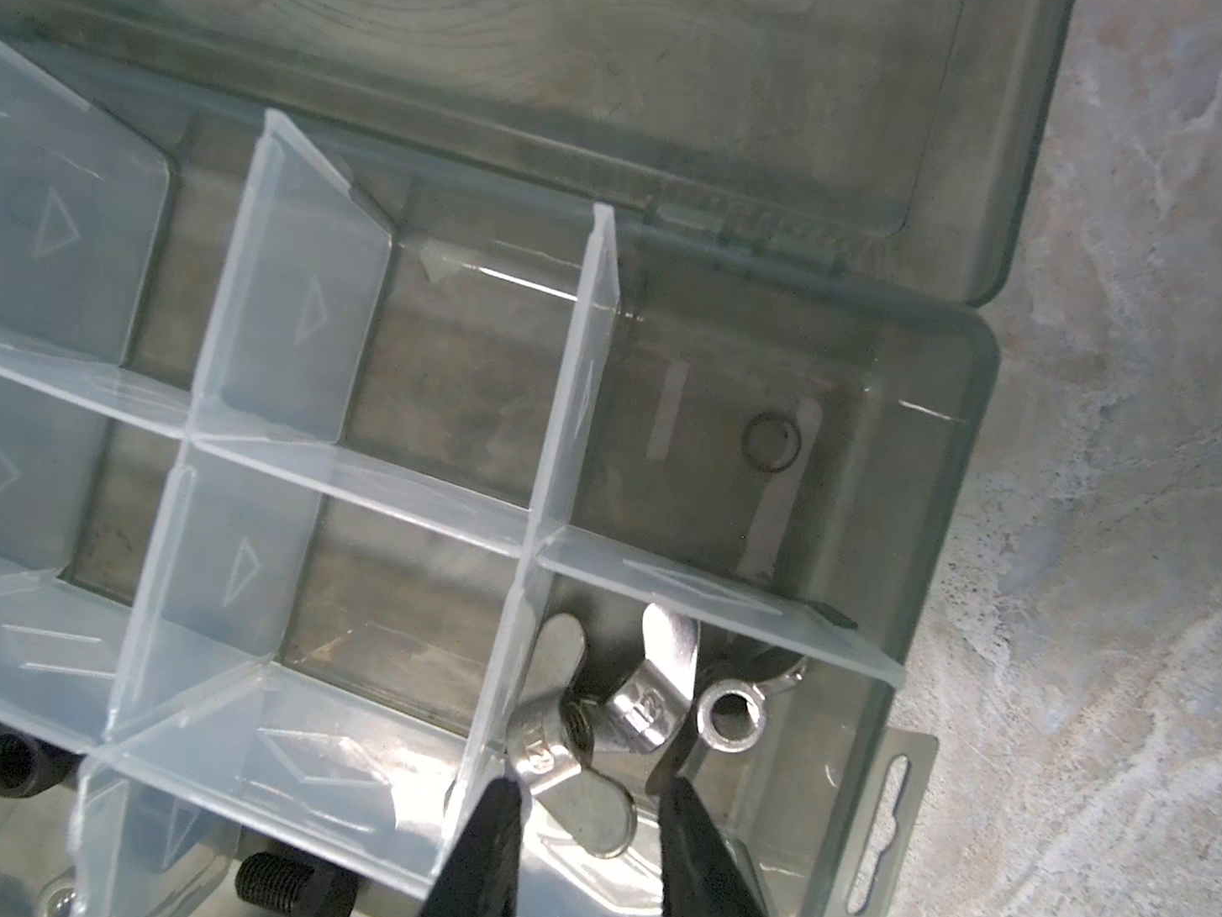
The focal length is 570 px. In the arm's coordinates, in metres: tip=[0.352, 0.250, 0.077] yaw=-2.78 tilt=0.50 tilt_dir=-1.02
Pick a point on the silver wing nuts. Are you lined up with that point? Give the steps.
Silver wing nuts: pixel (543, 744)
Going straight down, the gripper lands at: (599, 690)
Error right in the picture ≈ -0.013 m
Error up in the picture ≈ -0.008 m
Picture right, in the arm's axes = (cos(yaw), sin(yaw)) = (cos(-2.78), sin(-2.78)) = (-0.935, -0.354)
Picture up, in the arm's axes = (-sin(yaw), cos(yaw)) = (0.354, -0.935)
Move = error right * picture right + error up * picture up = -0.013 * (-0.935, -0.354) + (-0.008) * (0.354, -0.935) = (0.009, 0.012) m
Target = tip + move = (0.352, 0.250) + (0.009, 0.012) = (0.361, 0.262) m
Distance to move = sqrt(0.009^2 + 0.012^2) = 0.015 m
Lined up (within 0.02 m)? 0.015 < 0.02, so yes
